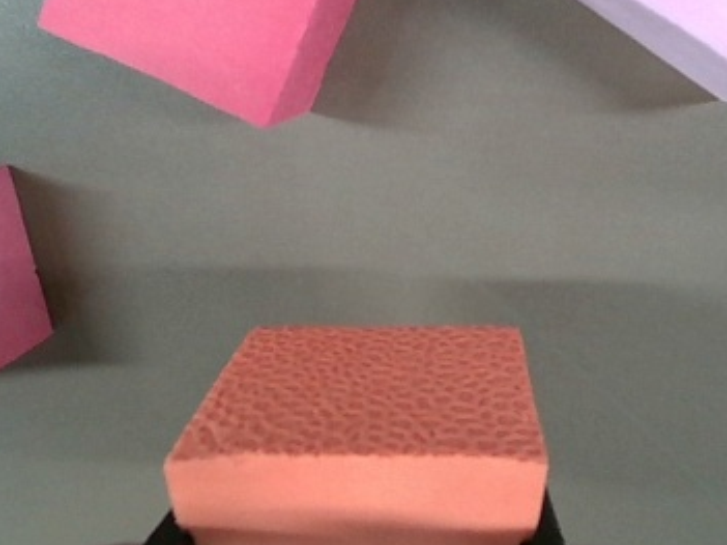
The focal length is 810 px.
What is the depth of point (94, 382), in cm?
28.0
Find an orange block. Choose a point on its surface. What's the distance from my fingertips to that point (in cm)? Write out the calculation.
Where the fingertips would meet: at (368, 534), depth ~ 16.4 cm
Orange block: at (355, 475), depth ~ 12.8 cm
Forward = object depth - fingertip depth = 12.8 - 16.4 = -3.6 cm
Right of the fingertips ~ 0.0 cm
Down from the fingertips ~ -2.3 cm
Distance = sqrt(forward**2 + right**2 + down**2) = sqrt((-3.6)**2 + 0.0**2 + (-2.3)**2) = 4.3 cm
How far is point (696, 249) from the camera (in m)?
0.256
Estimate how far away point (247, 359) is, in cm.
16.4
